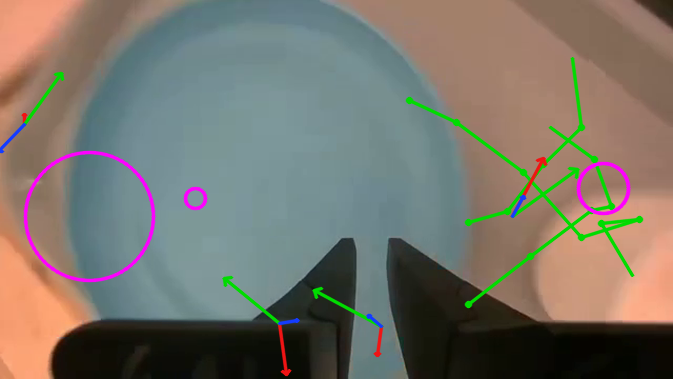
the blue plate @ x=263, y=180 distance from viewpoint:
8.6 in
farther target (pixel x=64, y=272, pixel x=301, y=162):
pixel x=64, y=272
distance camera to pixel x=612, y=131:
6.9 in
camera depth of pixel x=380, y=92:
8.0 in
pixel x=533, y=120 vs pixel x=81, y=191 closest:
pixel x=533, y=120
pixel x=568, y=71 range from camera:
7.0 in
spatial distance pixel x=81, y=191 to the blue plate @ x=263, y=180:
5.6 in
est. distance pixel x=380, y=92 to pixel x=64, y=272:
11.2 in
